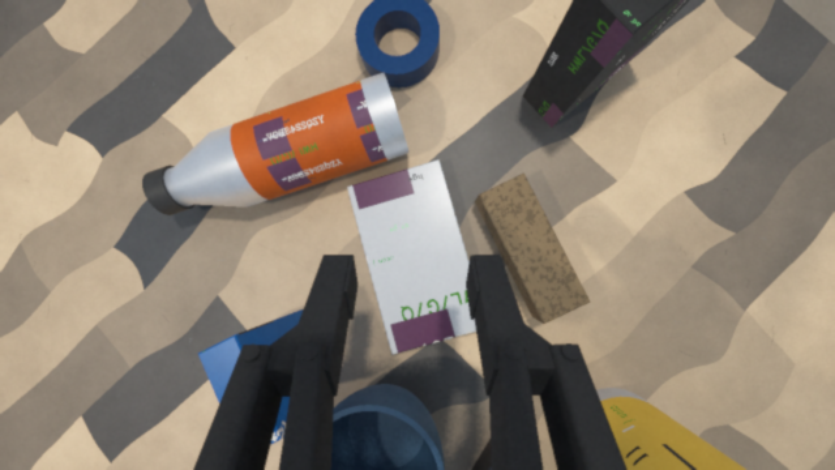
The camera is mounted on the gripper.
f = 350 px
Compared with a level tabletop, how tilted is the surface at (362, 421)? Around 0°.
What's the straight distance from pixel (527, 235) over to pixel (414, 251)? Around 72 mm.
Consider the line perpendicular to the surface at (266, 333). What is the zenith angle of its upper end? Around 90°.
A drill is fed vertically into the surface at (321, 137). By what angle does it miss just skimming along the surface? Around 68°.
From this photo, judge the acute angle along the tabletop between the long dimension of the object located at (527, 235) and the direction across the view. Around 64°.
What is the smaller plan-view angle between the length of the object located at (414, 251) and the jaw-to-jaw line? Around 74°.
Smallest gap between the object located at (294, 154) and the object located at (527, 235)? Around 52 mm.
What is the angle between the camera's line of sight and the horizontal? Around 85°.
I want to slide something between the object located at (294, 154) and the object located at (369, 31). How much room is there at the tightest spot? Around 7 mm.
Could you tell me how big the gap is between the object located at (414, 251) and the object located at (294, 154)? Around 8 mm.
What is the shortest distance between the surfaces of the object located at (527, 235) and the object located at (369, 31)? Around 95 mm.
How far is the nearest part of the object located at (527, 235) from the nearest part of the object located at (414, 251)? Around 16 mm.
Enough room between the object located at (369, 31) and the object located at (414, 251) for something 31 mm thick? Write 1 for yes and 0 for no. 1
